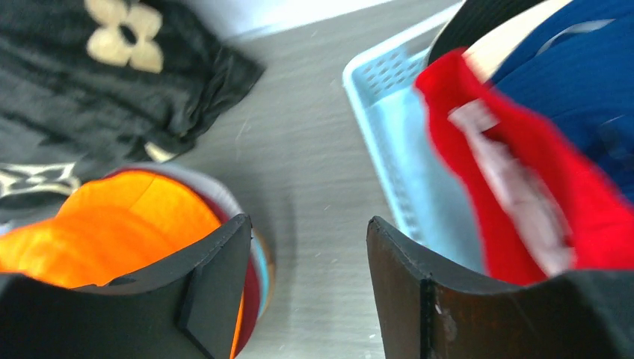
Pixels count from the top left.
Starting a slow downward pan at the top of the picture, which would a viewer see before the other: the red hat at (523,188) or the blue hat at (584,75)? the blue hat
Would the red hat at (523,188) be in the half of this photo touching the neighbouring image if the neighbour went on the left? no
Suppose the red hat at (523,188) gets flicked horizontally so it crosses the whole picture before leaving. Does it go right or left? left
